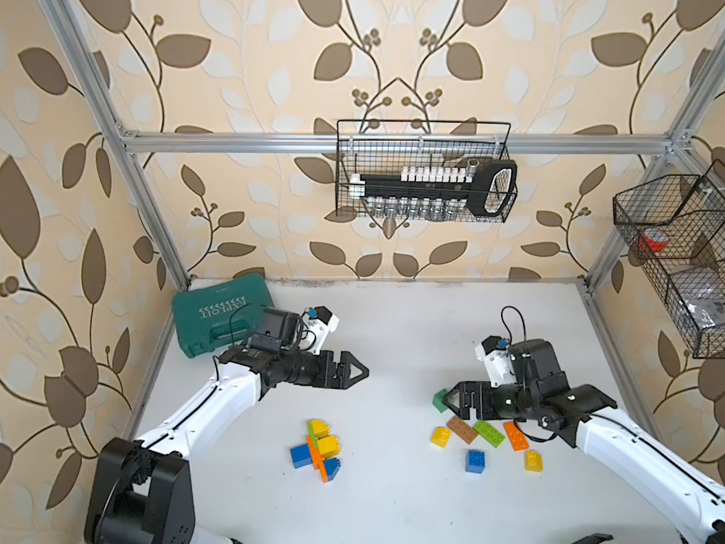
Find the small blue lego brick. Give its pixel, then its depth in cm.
(301, 456), 88.2 cm
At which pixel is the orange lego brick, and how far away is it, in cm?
(319, 460), 87.4 cm
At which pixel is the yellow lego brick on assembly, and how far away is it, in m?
(329, 446), 0.896 m
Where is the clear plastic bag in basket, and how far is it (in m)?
(704, 305), 0.745 m
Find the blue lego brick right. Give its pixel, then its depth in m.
(475, 458), 0.866 m
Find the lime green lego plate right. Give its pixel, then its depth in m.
(487, 431), 0.934 m
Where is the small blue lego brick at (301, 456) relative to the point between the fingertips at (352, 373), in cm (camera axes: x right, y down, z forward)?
-10.5, 17.5, 4.3
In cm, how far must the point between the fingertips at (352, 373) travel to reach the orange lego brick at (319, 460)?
19.8
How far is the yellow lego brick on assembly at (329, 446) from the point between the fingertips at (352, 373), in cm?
17.7
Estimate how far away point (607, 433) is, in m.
0.54
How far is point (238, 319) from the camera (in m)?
1.08
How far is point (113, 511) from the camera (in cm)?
44.0
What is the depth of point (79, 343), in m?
0.83
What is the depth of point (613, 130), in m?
0.93
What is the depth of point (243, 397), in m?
0.58
